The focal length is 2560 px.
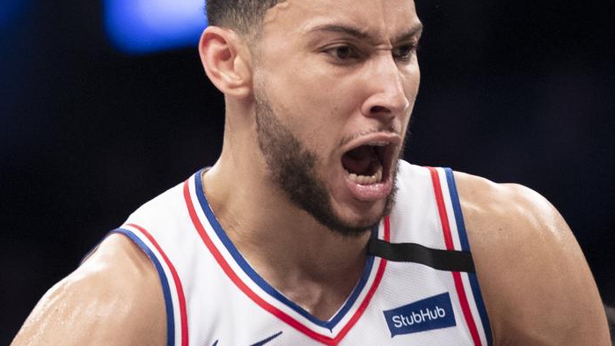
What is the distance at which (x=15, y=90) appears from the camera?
1242cm

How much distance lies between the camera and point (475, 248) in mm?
5310

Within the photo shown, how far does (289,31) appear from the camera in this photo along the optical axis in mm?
4915

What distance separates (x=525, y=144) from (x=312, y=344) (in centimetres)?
708

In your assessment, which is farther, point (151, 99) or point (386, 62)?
point (151, 99)

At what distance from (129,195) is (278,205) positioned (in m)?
7.42

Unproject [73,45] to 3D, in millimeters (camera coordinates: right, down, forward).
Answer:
(-1139, -621, 12519)

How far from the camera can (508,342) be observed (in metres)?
5.36

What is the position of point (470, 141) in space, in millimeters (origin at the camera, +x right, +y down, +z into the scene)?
(778, -152, 12218)

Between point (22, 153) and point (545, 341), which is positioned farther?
point (22, 153)

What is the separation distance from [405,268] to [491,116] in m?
6.95

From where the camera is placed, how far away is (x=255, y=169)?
5179mm

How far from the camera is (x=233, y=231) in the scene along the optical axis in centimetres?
522

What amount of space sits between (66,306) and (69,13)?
25.9ft

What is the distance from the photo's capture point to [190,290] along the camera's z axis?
4958 millimetres

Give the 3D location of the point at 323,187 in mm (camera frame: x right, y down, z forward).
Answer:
(31, 28, 5002)

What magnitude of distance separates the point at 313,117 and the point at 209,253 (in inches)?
15.1

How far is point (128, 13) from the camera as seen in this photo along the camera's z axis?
12.4m

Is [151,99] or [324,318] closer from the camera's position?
[324,318]

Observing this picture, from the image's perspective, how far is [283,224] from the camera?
5164 mm

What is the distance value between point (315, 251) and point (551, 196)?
6.65 meters
